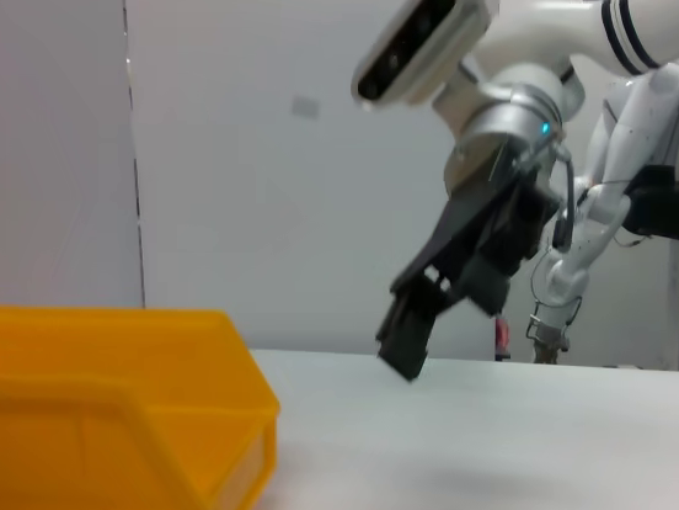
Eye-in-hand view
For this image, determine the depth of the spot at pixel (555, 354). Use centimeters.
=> ~205.9 centimeters.
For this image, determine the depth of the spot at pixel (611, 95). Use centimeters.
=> ~194.2 centimeters.
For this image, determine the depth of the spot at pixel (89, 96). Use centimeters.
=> ~76.0 centimeters.
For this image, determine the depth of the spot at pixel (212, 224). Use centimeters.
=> ~84.8 centimeters.
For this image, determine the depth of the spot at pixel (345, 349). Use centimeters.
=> ~84.3 centimeters.
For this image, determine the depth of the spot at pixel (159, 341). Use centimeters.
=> ~46.0 centimeters.
